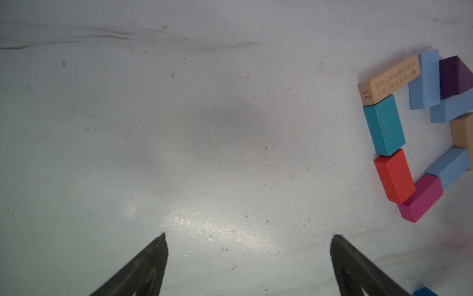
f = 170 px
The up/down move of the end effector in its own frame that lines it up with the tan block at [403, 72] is 7.5 cm up.
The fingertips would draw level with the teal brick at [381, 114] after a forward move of 11.5 cm.
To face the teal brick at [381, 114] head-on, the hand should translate 15.4 cm right and 3.6 cm up.
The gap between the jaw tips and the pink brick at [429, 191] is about 27.2 cm.
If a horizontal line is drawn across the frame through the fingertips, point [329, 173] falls above it.
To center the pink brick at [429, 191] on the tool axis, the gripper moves 24.5 cm right and 5.7 cm down.
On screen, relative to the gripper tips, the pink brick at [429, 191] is higher.
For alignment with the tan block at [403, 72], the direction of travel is right.
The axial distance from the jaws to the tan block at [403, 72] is 13.6 cm.
